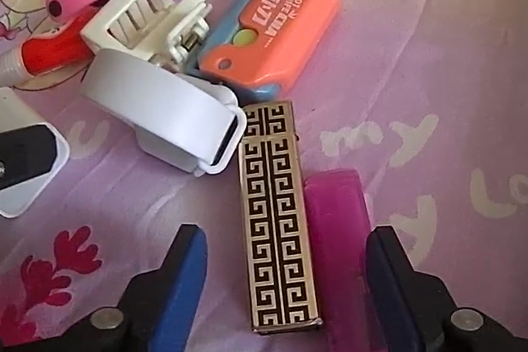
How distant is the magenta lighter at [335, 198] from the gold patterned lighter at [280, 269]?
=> approximately 31 mm
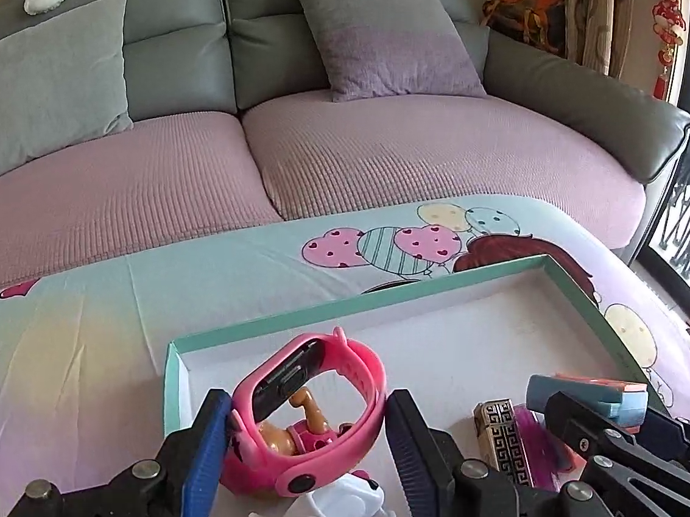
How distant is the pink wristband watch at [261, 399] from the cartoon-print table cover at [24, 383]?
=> approximately 228 mm
